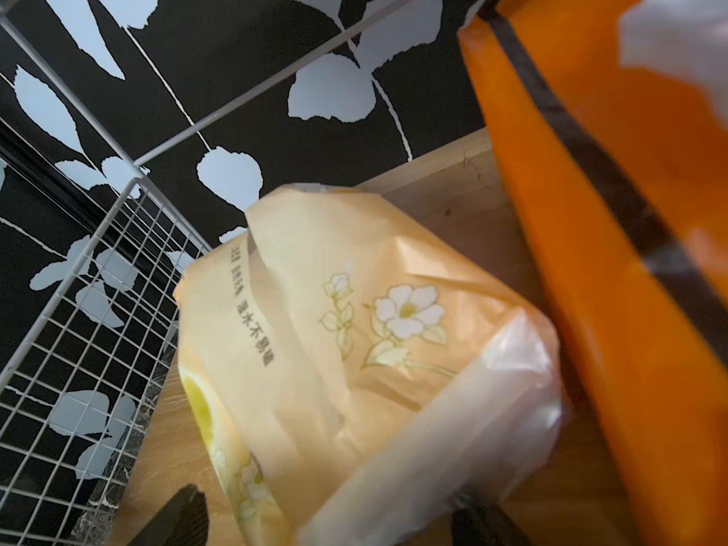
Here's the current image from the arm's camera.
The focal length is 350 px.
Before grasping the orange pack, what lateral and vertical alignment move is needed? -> Shift it 4.9 cm right and 7.3 cm up.
